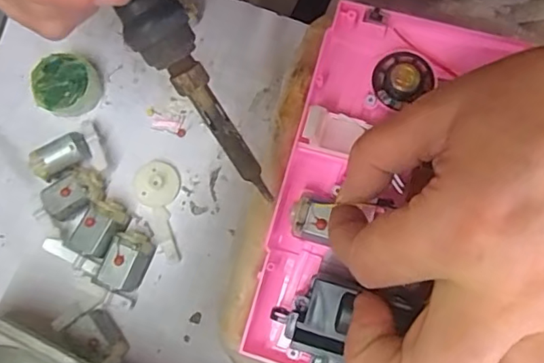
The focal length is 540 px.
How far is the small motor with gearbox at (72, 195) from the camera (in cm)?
27.6
